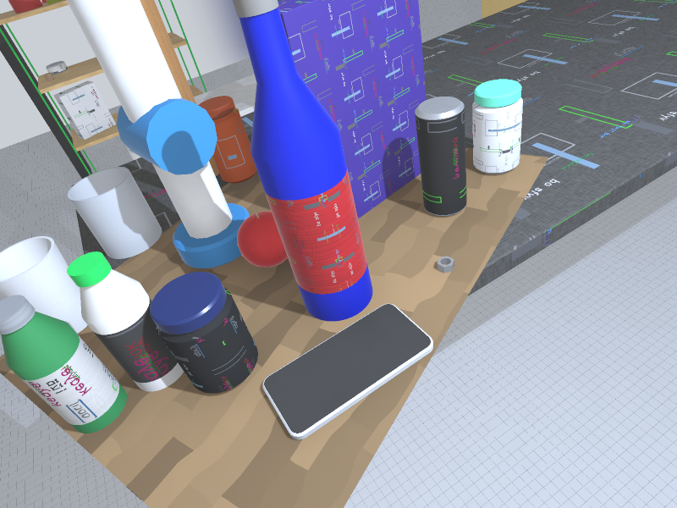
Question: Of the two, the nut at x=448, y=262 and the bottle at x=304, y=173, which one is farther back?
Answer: the nut

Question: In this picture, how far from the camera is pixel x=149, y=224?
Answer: 25.2 inches

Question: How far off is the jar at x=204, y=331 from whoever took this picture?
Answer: 14.8 inches

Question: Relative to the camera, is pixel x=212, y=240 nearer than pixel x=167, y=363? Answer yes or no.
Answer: no

